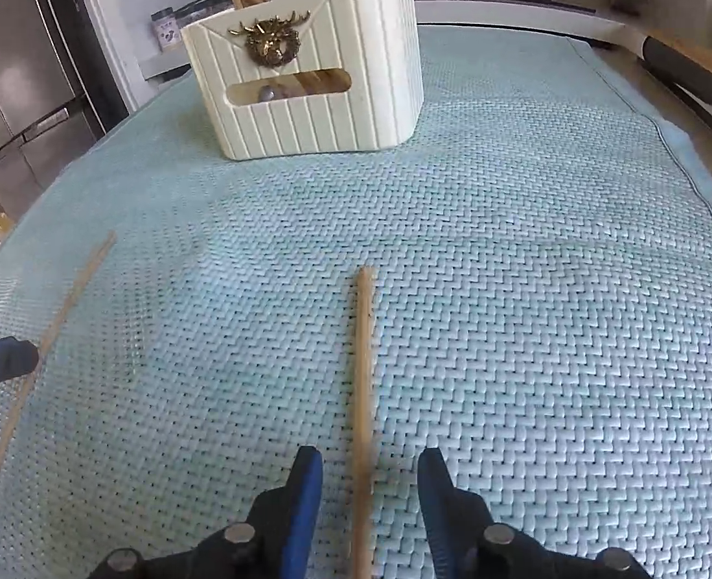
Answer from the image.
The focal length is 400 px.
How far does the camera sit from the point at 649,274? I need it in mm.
Depth: 167 millimeters.
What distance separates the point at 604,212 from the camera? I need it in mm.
Roughly 206 millimeters.
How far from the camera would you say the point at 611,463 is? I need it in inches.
Around 4.4 inches.
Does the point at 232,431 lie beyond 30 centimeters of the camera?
no
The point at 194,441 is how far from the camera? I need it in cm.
Roughly 14.5 centimeters from the viewpoint.
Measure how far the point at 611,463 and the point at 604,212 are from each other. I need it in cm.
Close to 15.7 centimeters.
